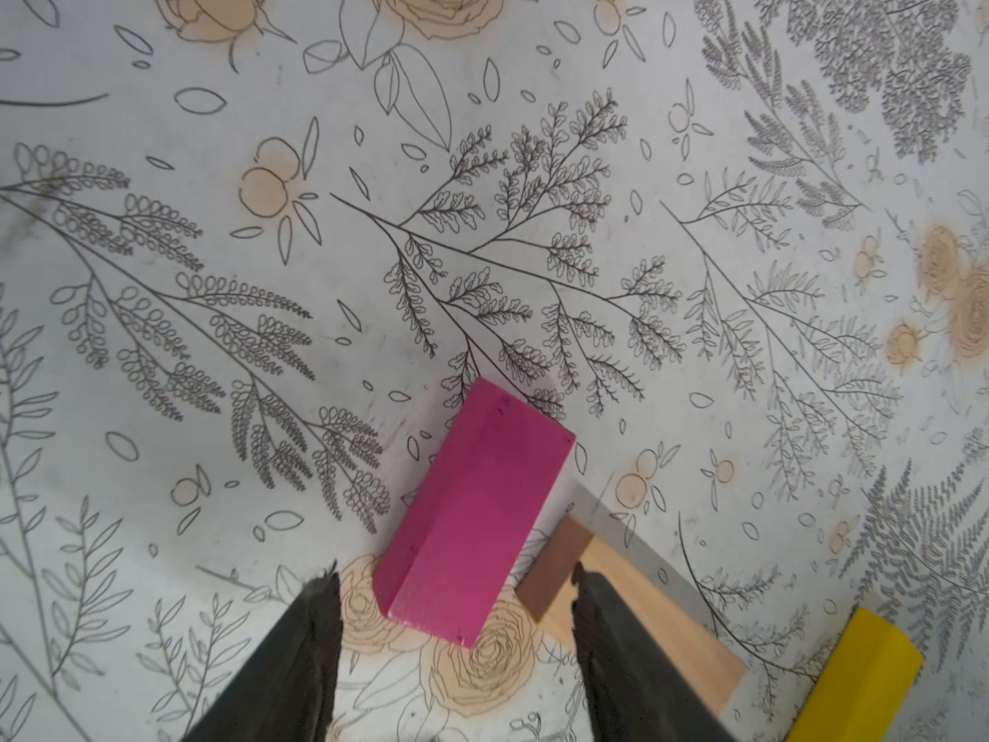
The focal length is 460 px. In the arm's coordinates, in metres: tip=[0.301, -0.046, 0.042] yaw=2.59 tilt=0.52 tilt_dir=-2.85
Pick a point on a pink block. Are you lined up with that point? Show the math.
Pink block: pixel (476, 509)
Going straight down, the gripper lands at: (413, 536)
Gap right in the picture ≈ 0.016 m
Gap up in the picture ≈ 0.005 m
Picture right, in the arm's axes = (cos(yaw), sin(yaw)) = (cos(2.59), sin(2.59)) = (-0.852, 0.524)
Picture up, in the arm's axes = (-sin(yaw), cos(yaw)) = (-0.524, -0.852)
Move = gap right × picture right + gap up × picture up = 0.016 × (-0.852, 0.524) + 0.005 × (-0.524, -0.852) = (-0.016, 0.004) m
Goal = tip + move = (0.301, -0.046) + (-0.016, 0.004) = (0.285, -0.042) m
Distance to move = √((-0.016)² + 0.004²) = 0.016 m
Lined up (within 0.02 m)? 0.016 < 0.02, so yes
